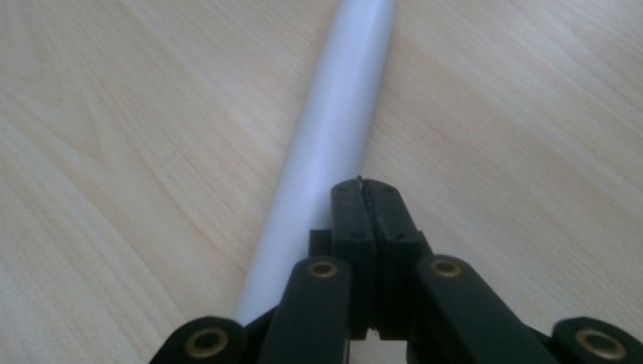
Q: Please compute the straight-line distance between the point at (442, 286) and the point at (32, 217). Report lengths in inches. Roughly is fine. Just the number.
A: 5
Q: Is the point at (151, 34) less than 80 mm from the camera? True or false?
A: false
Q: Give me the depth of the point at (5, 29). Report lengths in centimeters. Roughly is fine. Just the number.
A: 16
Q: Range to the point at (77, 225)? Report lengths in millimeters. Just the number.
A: 128
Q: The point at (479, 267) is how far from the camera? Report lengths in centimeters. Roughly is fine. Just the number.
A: 13
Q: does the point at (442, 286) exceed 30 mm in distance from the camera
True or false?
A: true
